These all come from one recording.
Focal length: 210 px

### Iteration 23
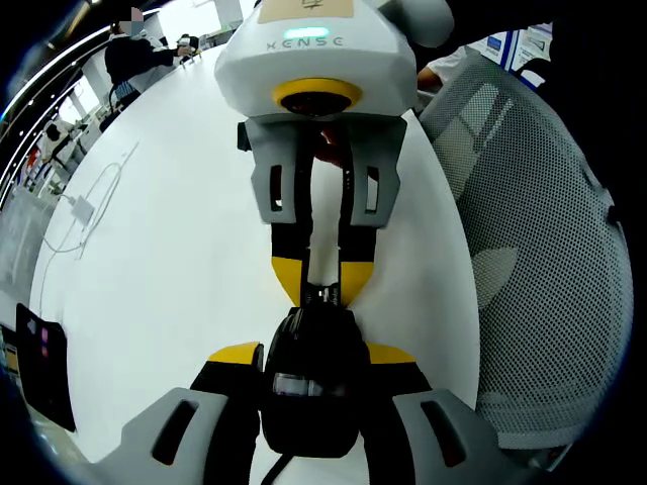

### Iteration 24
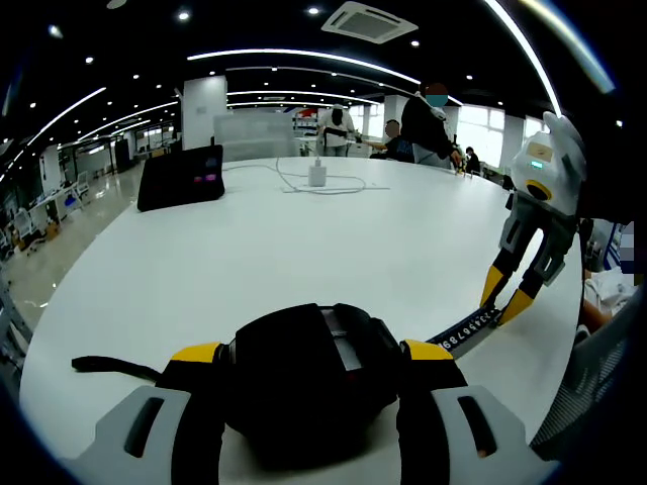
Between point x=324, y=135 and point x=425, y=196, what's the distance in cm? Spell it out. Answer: two hundred forty-four centimetres
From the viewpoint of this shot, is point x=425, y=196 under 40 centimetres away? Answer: nope
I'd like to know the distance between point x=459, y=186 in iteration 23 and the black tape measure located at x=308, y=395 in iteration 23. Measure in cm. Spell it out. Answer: twenty-seven centimetres
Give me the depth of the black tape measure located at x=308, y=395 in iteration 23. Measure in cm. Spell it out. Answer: seven centimetres
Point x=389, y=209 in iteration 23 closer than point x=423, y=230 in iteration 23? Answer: yep
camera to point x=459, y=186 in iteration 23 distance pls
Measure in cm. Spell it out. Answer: twenty-two centimetres
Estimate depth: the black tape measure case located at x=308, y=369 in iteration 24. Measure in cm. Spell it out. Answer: seven centimetres
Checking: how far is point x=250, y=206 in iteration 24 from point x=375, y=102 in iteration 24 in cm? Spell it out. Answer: six hundred seventy-two centimetres
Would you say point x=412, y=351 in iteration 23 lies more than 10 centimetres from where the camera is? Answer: yep
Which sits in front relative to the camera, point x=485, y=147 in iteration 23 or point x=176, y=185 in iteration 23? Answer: point x=485, y=147 in iteration 23
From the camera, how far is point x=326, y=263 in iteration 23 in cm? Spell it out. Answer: eighteen centimetres
